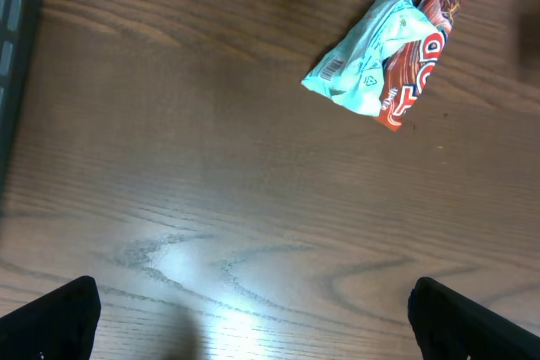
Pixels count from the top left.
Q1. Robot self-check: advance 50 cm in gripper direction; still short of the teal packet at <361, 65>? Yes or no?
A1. No

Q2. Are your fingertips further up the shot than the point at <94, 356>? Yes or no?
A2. Yes.

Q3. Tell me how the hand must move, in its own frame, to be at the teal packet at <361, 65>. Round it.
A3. In the end effector's own frame, reaching the teal packet at <361, 65> takes a move of 10 cm to the right, 4 cm up and 23 cm forward.

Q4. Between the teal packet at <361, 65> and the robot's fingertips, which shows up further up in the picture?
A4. The teal packet at <361, 65> is further up in the picture.

